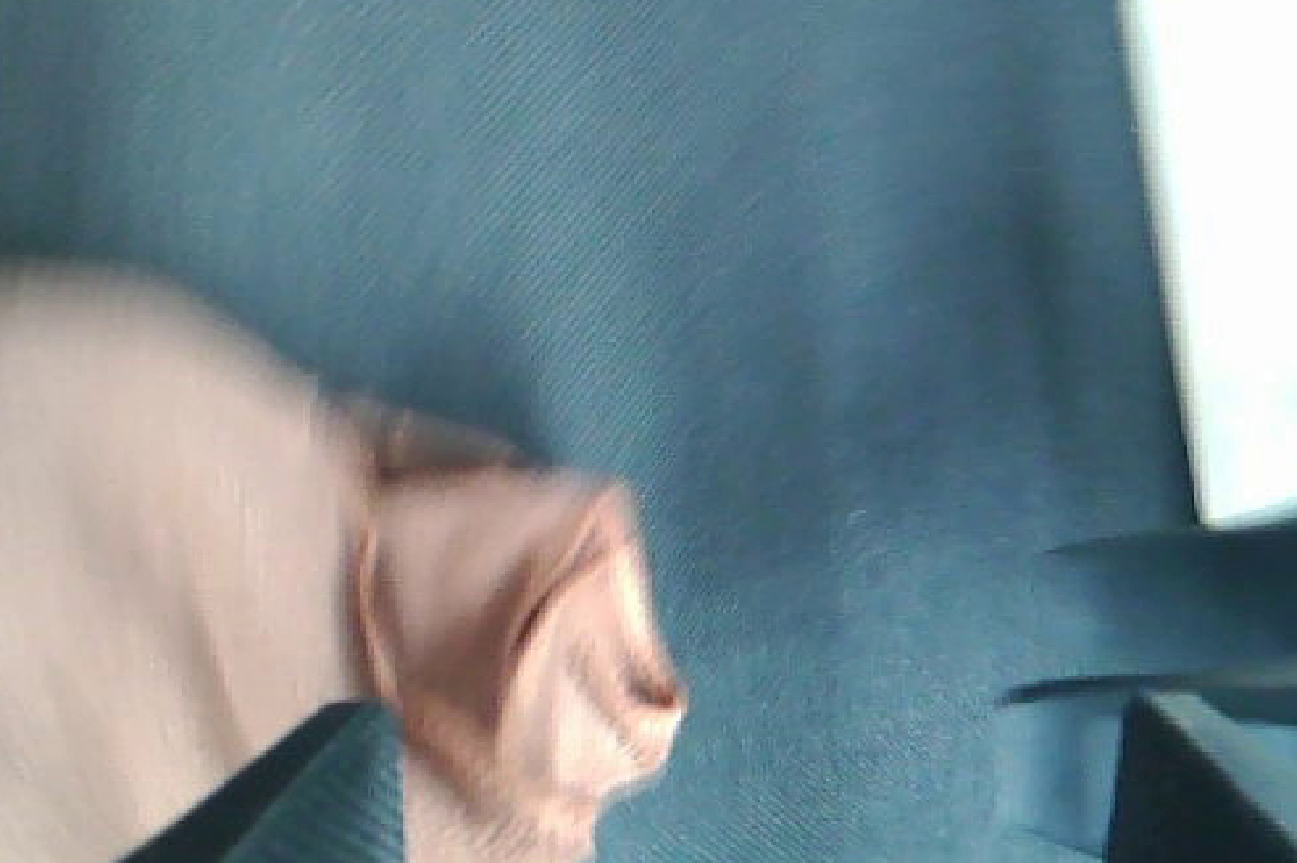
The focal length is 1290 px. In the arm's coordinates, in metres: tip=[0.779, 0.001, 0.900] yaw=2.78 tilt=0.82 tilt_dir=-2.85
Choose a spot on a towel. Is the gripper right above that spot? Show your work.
Towel: at (185, 588)
Going straight down, the gripper lands at: (172, 676)
Gap right in the picture ≈ 0.002 m
Gap up in the picture ≈ 0.016 m
Picture right, in the arm's axes = (cos(yaw), sin(yaw)) = (cos(2.78), sin(2.78)) = (-0.935, 0.354)
Picture up, in the arm's axes = (-sin(yaw), cos(yaw)) = (-0.354, -0.935)
Move = gap right × picture right + gap up × picture up = 0.002 × (-0.935, 0.354) + 0.016 × (-0.354, -0.935) = (-0.008, -0.014) m
New position = tip + move = (0.779, 0.001) + (-0.008, -0.014) = (0.771, -0.013) m
Distance to move = √((-0.008)² + (-0.014)²) = 0.016 m
Lined up (within 0.02 m)? 0.016 < 0.02, so yes
